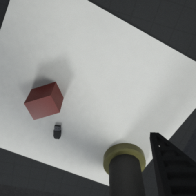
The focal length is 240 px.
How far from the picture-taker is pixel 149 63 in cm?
41.2

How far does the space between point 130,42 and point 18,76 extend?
0.660 ft

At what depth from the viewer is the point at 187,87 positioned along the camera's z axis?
0.434 m

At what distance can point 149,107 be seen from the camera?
0.457m

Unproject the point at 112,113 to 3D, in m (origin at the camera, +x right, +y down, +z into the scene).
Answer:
(0.029, 0.030, 0.465)

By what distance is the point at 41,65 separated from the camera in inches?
16.46

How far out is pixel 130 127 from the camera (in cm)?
48.1

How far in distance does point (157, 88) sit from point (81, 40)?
0.520 feet

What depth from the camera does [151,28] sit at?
385 millimetres

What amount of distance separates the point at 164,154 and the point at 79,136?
39.0cm

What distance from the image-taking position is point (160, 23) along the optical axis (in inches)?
15.00

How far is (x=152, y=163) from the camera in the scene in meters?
0.534

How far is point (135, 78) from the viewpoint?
0.427 meters

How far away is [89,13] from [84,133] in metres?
0.234

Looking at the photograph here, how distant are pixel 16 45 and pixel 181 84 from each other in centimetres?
29.0

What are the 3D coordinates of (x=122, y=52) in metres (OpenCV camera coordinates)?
(0.040, -0.075, 0.404)

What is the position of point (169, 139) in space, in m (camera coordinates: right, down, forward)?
(0.149, 0.087, 0.500)
